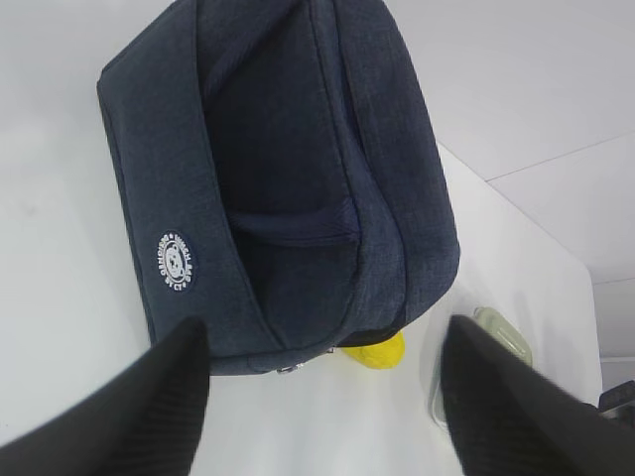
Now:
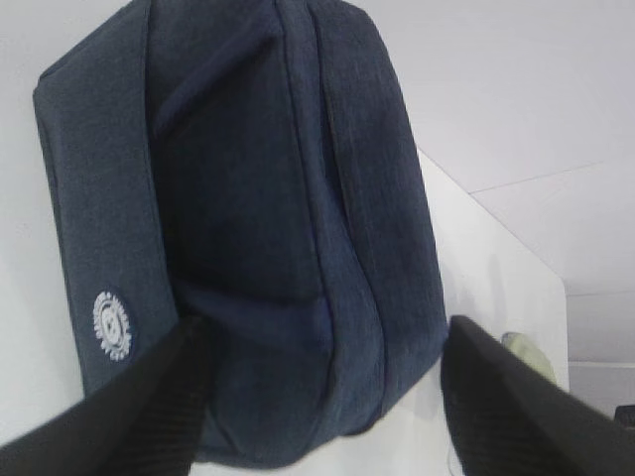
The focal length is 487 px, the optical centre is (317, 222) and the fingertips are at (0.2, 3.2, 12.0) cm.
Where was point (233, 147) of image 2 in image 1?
[271, 97]
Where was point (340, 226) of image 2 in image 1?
[362, 158]
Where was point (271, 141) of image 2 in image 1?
[301, 85]
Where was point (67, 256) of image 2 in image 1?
[132, 214]
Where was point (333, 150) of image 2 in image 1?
[353, 105]
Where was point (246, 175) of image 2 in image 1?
[282, 117]
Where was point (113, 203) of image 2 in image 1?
[172, 158]
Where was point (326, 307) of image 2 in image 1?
[353, 205]
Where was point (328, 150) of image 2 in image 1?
[349, 103]
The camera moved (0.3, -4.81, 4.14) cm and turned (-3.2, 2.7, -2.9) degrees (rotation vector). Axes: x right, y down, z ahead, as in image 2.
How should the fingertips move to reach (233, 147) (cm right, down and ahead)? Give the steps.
In image 1: (271, 97)
Lens distortion: small
With the camera's turn undone = (271, 97) rotated by (3.2, -2.7, 2.9) degrees = (254, 64)
Shift in y = 64 - 147 = -83 px
Pixels from centre = 64 - 222 = -158 px
Depth = (focal length * move down - pixels from centre * move ahead) / shift = (487 * (-4.81) - (-158) * 4.14) / (-83) = (-2342.47 - (-654.12)) / (-83) = -1688.35 / (-83) = 20.3 cm
Right of the camera = (x - centre x) * depth / focal length = (233 - 317) * 20.3 / 487 = -3.5 cm
Down from the camera = (y - centre y) * depth / focal length = (147 - 222) * 20.3 / 487 = -3.1 cm
From the fingertips = (right, down, depth) - fingertips = (-3.5, -3.1, 20.3) - (0.2, 3.2, 12.0) = (-3.7, -6.3, 8.3) cm
Is that point where the fingertips would close? no
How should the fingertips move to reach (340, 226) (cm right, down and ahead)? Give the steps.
In image 1: (362, 158)
Lens distortion: small
With the camera's turn undone = (362, 158) rotated by (3.2, -2.7, 2.9) degrees = (343, 132)
Shift in y = 132 - 226 = -94 px
Pixels from centre = 132 - 222 = -90 px
Depth = (focal length * move down - pixels from centre * move ahead) / shift = (487 * (-4.81) - (-90) * 4.14) / (-94) = (-2342.47 - (-372.6)) / (-94) = -1969.87 / (-94) = 21.0 cm
Right of the camera = (x - centre x) * depth / focal length = (340 - 317) * 21.0 / 487 = 1.0 cm
Down from the camera = (y - centre y) * depth / focal length = (226 - 222) * 21.0 / 487 = 0.2 cm
From the fingertips = (right, down, depth) - fingertips = (1.0, 0.2, 21.0) - (0.2, 3.2, 12.0) = (0.8, -3.0, 9.0) cm
Is that point where the fingertips would close? no
